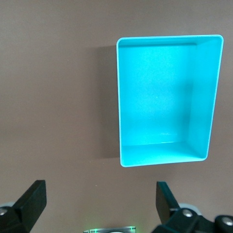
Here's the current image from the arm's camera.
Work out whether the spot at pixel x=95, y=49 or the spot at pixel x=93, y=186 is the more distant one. The spot at pixel x=93, y=186.
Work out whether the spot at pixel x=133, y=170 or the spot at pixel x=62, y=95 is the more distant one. The spot at pixel x=133, y=170.
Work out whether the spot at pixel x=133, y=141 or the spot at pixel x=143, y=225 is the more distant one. The spot at pixel x=143, y=225.
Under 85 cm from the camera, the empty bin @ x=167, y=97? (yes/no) Yes.
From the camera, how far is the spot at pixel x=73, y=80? 51.7 cm.
